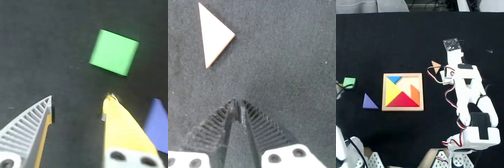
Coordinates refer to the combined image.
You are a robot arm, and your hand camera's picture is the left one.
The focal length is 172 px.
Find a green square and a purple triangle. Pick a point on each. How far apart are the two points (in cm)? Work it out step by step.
Green square: pixel (113, 52), depth ≈ 16.3 cm
Purple triangle: pixel (163, 130), depth ≈ 17.0 cm
Offset across the image ≈ 9.1 cm
Depth offset = 17.0 - 16.3 = 0.7 cm
Straight-line distance = √(offset across the image² + depth offset²) = √(9.1² + 0.7²) = 9.1 cm
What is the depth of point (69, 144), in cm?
18.2
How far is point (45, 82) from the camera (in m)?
0.180
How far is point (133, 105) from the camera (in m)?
0.173
